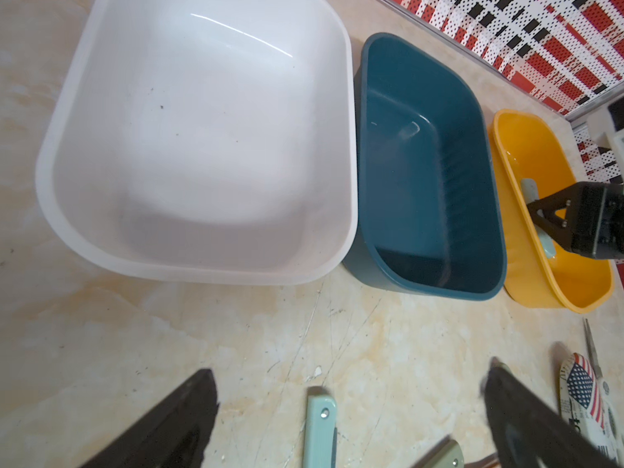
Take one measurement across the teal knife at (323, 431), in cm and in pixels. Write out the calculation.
Physical span ~ 2.4 cm
Edges: (304, 430), (337, 433)
Span in the image = sqrt((337 - 304)**2 + (433 - 430)**2) = 33 px
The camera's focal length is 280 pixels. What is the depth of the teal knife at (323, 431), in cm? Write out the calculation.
Distance from the camera = focal length * physical span / span in the image = 280 * 2.4 / 33 = 20.4 cm
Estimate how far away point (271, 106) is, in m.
0.264
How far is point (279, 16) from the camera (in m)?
0.259
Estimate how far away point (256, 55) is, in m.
0.270
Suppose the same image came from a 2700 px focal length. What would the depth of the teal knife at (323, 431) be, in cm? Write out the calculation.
Distance from the camera = focal length * physical span / span in the image = 2700 * 2.4 / 33 = 196.4 cm
